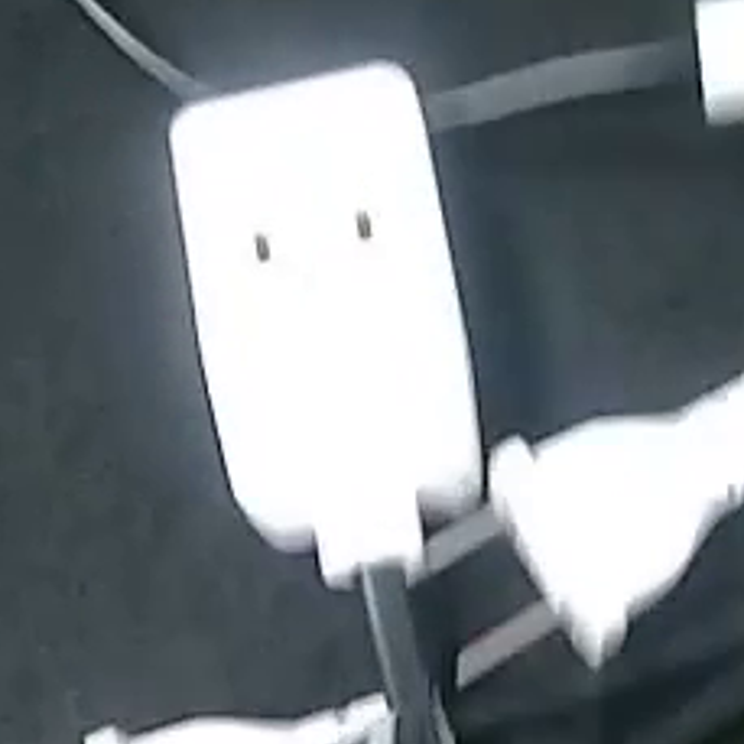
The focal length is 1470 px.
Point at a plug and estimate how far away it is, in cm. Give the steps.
Location: (313, 225)
Endpoints: (285, 87), (373, 563)
Span in the image = √((373 − 285)² + (563 − 87)²) = 484 px
Actual span ≈ 5.7 cm
Distance from the camera = focal length × actual span / span in the image = 1470 × 5.7 / 484 = 17.3 cm
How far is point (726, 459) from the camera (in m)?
0.166
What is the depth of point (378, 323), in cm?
16.4
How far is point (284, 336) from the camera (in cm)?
16.4
